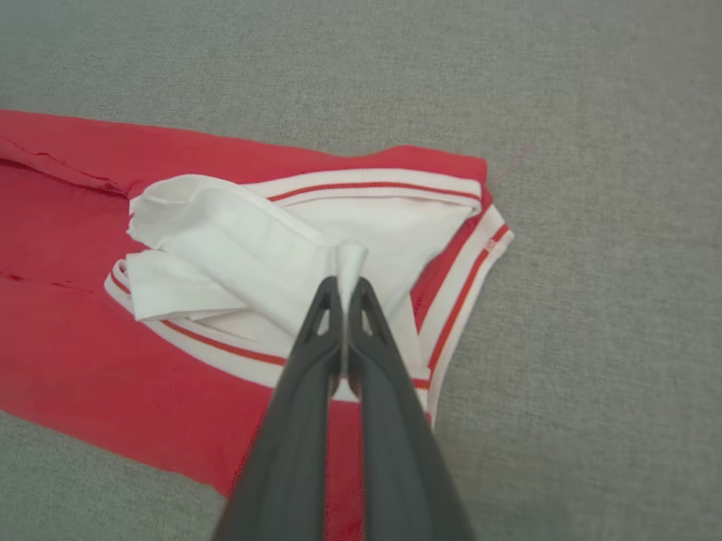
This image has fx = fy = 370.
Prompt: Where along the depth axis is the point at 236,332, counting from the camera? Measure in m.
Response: ~0.155 meters

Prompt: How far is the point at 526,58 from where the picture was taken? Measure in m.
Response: ~0.213 meters

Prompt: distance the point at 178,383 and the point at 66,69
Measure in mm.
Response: ~258 millimeters

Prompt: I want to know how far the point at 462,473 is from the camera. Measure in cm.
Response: ~14.9 centimeters

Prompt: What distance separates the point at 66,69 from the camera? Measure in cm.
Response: ~25.2 centimeters

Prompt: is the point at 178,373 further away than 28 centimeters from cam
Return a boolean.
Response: False

